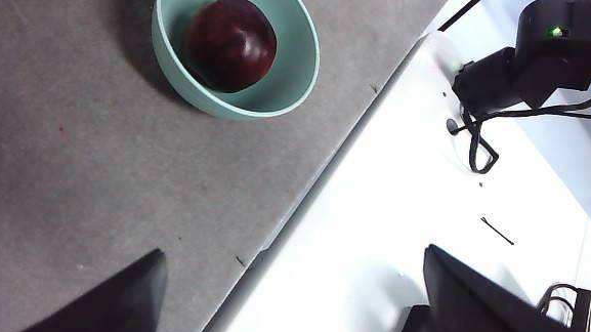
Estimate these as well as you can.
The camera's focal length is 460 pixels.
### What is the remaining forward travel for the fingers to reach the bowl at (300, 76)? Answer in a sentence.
The bowl at (300, 76) lies ahead of the gripper tips, along the gripper axis, by 225 mm.

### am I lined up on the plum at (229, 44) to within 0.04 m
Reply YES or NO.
NO.

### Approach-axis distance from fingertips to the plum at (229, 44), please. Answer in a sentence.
Moving straight along its axis, the tool tip reaches the level of the plum at (229, 44) after 196 mm.

